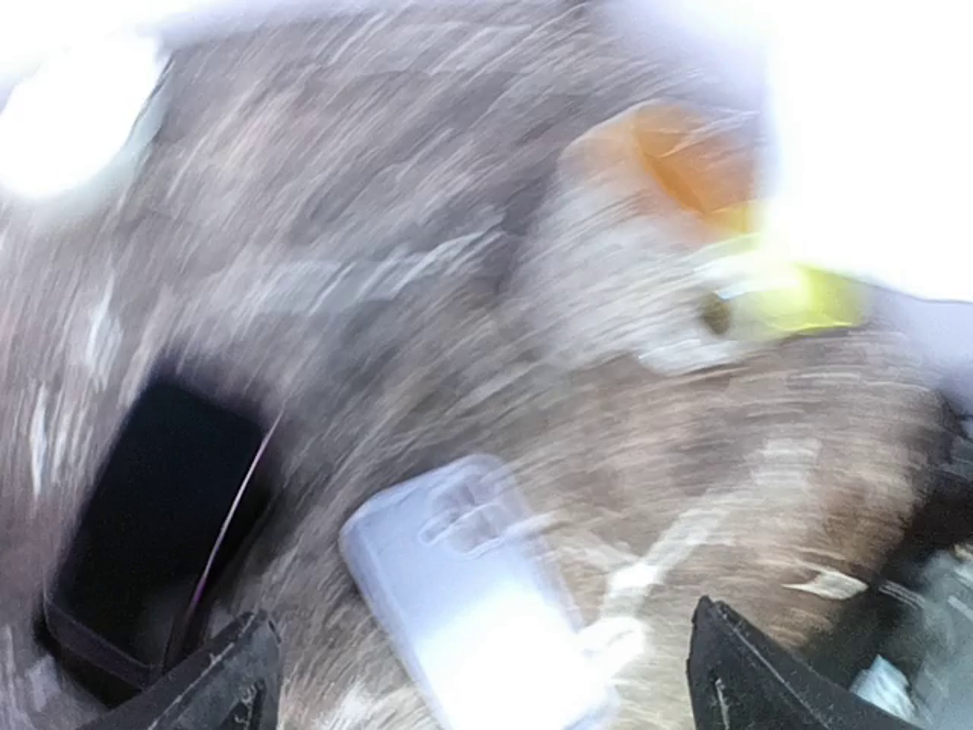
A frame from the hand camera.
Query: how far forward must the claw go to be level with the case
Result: 4.5 inches
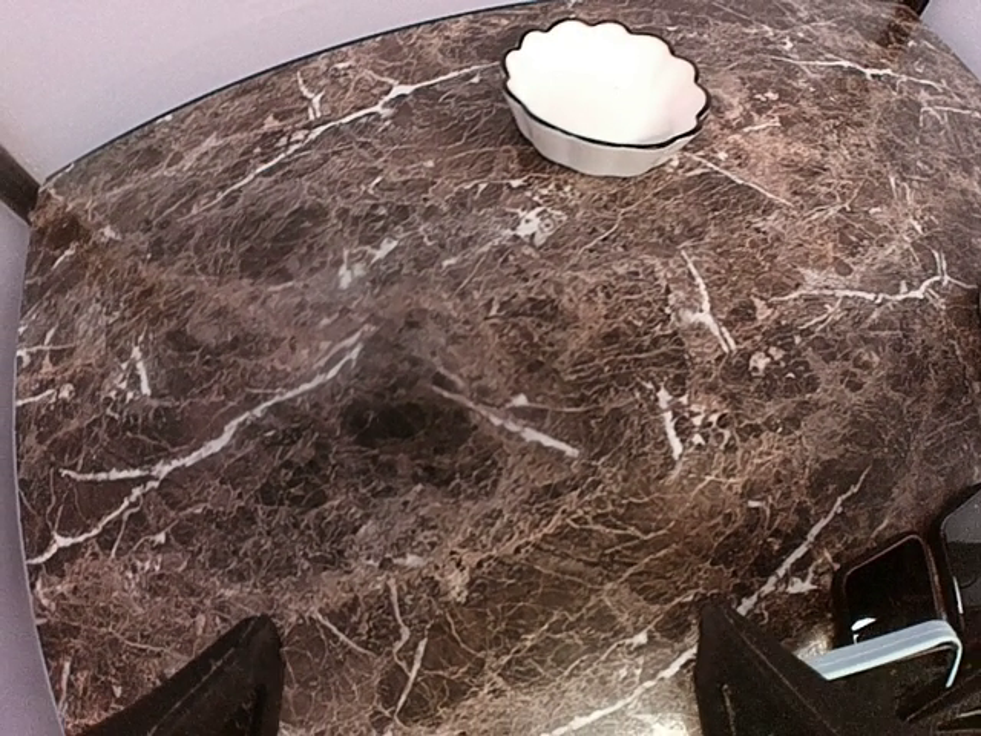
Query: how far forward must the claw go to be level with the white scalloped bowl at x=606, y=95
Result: 12.8 inches
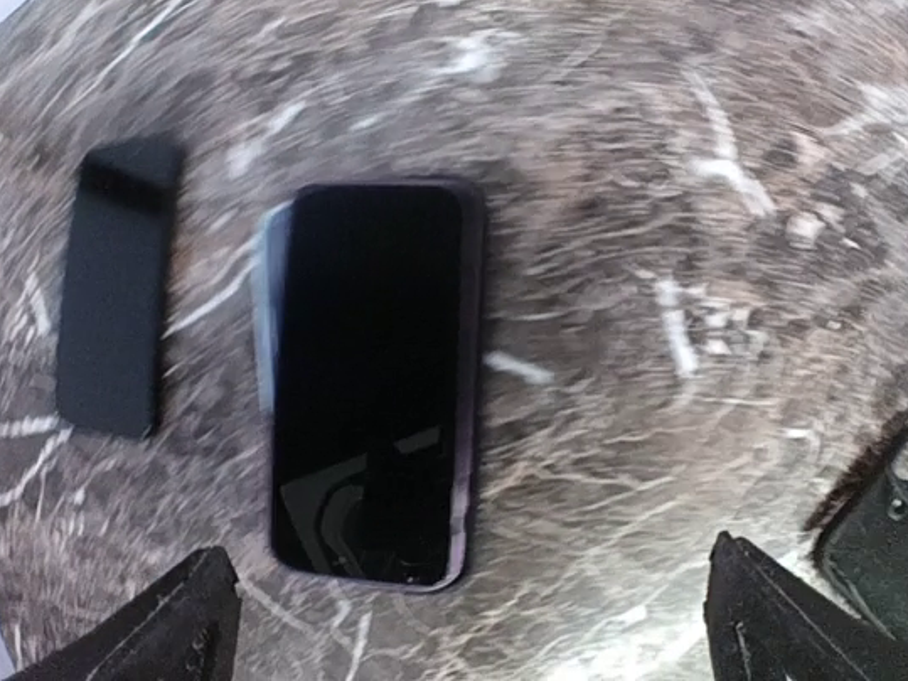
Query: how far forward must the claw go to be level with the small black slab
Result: 6.2 inches
